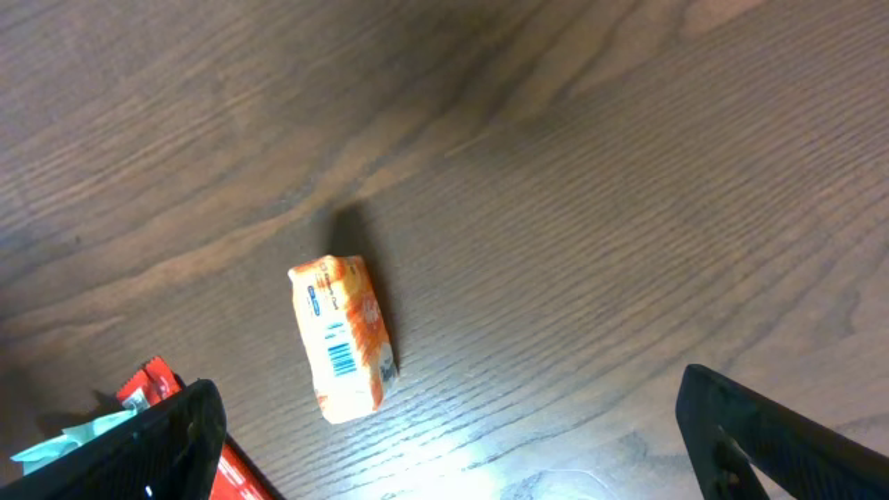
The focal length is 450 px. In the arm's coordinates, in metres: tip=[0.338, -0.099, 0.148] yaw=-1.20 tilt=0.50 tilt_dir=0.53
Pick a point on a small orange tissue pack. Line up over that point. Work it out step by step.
Small orange tissue pack: pixel (343, 334)
Spot straight below the gripper: (464, 328)
Error right in the picture ≈ -0.054 m
Error up in the picture ≈ 0.003 m
Picture right, in the arm's axes = (cos(yaw), sin(yaw)) = (cos(-1.20), sin(-1.20)) = (0.362, -0.932)
Picture up, in the arm's axes = (-sin(yaw), cos(yaw)) = (0.932, 0.362)
Move = error right * picture right + error up * picture up = -0.054 * (0.362, -0.932) + 0.003 * (0.932, 0.362) = (-0.017, 0.051) m
Target = tip + move = (0.338, -0.099) + (-0.017, 0.051) = (0.321, -0.048) m
Distance to move = sqrt((-0.017)^2 + 0.051^2) = 0.054 m
Already lined up (within 0.02 m)? 0.054 >= 0.02, so no
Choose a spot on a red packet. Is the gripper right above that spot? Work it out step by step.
Red packet: pixel (153, 384)
Spot straight below the gripper: (464, 328)
Error right in the picture ≈ -0.186 m
Error up in the picture ≈ -0.037 m
Picture right, in the arm's axes = (cos(yaw), sin(yaw)) = (cos(-1.20), sin(-1.20)) = (0.362, -0.932)
Picture up, in the arm's axes = (-sin(yaw), cos(yaw)) = (0.932, 0.362)
Move = error right * picture right + error up * picture up = -0.186 * (0.362, -0.932) + (-0.037) * (0.932, 0.362) = (-0.102, 0.160) m
Target = tip + move = (0.338, -0.099) + (-0.102, 0.160) = (0.236, 0.061) m
Distance to move = sqrt((-0.102)^2 + 0.160^2) = 0.190 m
Lined up (within 0.02 m)? 0.190 >= 0.02, so no
